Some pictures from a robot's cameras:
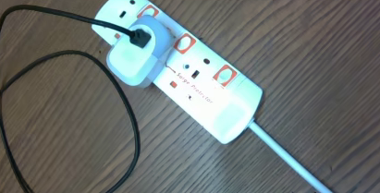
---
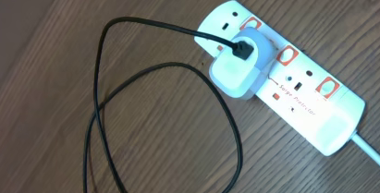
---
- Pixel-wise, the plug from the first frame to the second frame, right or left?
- Right
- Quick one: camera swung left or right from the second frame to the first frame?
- Right
